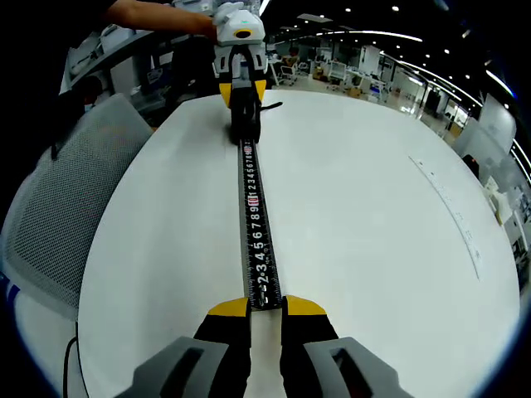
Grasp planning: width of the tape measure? 1.0 inches
